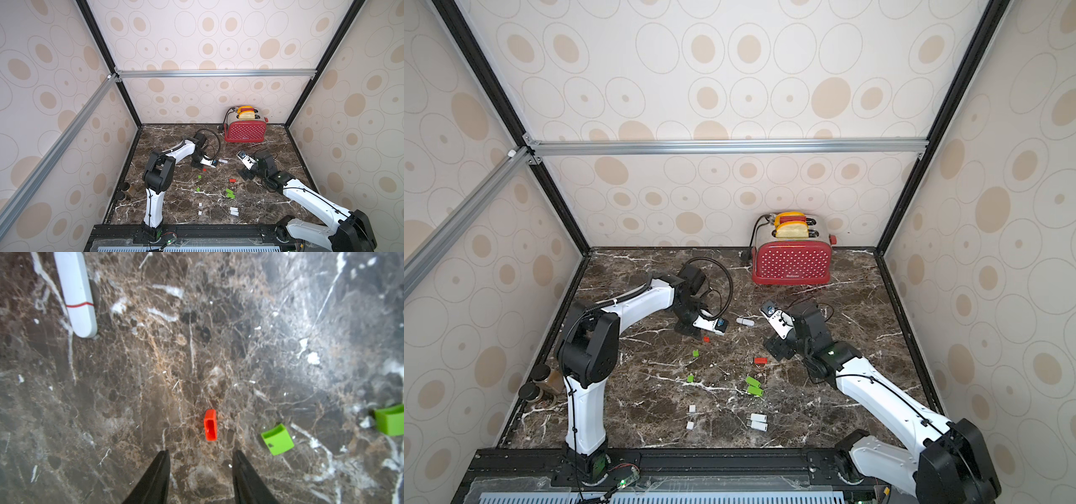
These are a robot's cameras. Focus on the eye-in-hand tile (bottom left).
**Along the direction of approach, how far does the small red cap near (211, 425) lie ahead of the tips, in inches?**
1

